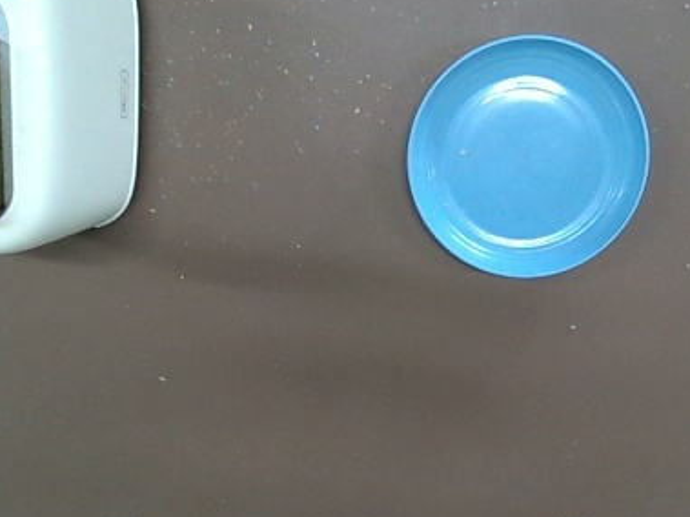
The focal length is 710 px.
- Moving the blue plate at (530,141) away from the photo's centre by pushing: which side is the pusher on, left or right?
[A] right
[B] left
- [B]
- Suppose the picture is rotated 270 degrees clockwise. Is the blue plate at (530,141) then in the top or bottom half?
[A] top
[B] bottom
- [A]
